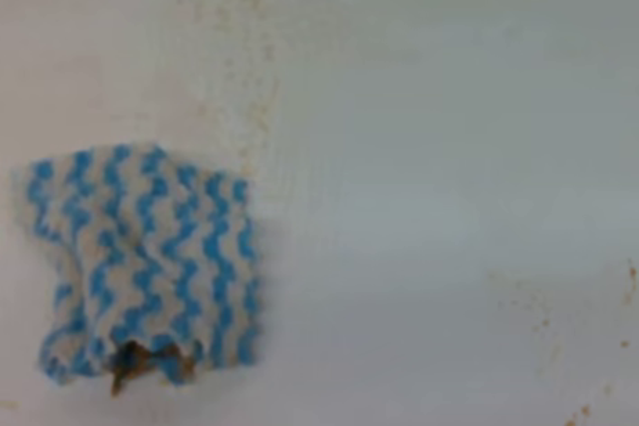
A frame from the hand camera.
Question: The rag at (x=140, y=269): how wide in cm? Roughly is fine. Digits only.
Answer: 7

